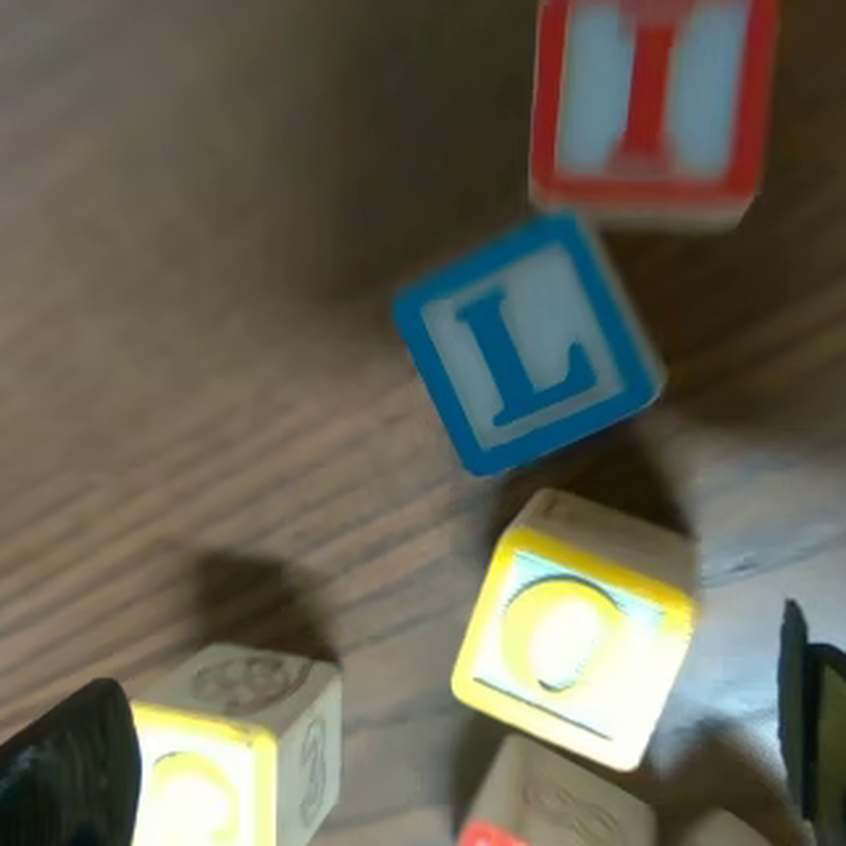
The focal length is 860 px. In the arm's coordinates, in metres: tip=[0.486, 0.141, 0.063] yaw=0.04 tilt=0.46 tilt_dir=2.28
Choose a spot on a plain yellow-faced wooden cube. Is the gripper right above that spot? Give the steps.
Plain yellow-faced wooden cube: pixel (581, 629)
Spot straight below the gripper: (505, 655)
Error right in the picture ≈ 0.011 m
Error up in the picture ≈ 0.006 m
Picture right, in the arm's axes = (cos(yaw), sin(yaw)) = (cos(0.04), sin(0.04)) = (0.999, 0.040)
Picture up, in the arm's axes = (-sin(yaw), cos(yaw)) = (-0.040, 0.999)
Move = error right × picture right + error up × picture up = 0.011 × (0.999, 0.040) + 0.006 × (-0.040, 0.999) = (0.011, 0.006) m
Target = tip + move = (0.486, 0.141) + (0.011, 0.006) = (0.497, 0.147) m
Distance to move = √(0.011² + 0.006²) = 0.013 m
Lined up (within 0.02 m)? 0.013 < 0.02, so yes
